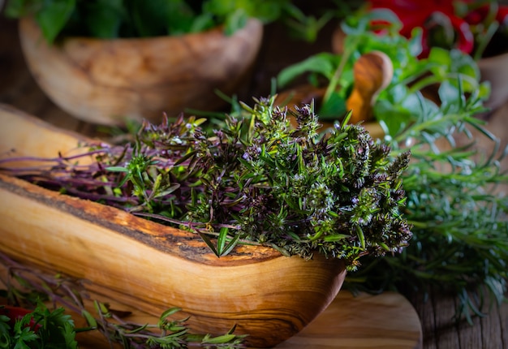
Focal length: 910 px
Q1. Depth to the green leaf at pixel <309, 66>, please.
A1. 57.7 cm

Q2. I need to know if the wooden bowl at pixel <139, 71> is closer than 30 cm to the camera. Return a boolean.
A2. false

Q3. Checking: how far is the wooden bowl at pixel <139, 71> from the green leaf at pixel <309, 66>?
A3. 10.8 cm

